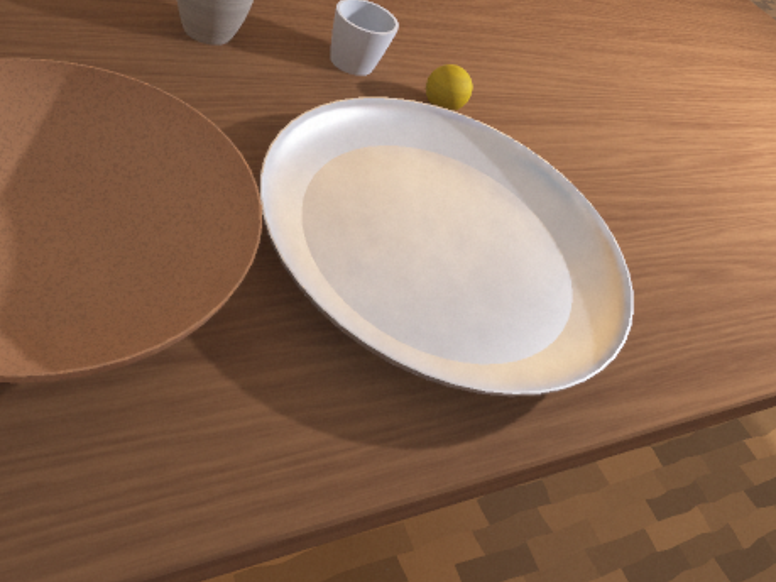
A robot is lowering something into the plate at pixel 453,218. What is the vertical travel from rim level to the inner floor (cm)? 2 cm
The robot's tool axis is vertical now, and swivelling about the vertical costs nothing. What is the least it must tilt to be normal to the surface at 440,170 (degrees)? 0°
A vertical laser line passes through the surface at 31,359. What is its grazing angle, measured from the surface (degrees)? 56°
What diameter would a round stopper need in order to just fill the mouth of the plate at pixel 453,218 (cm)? 26 cm
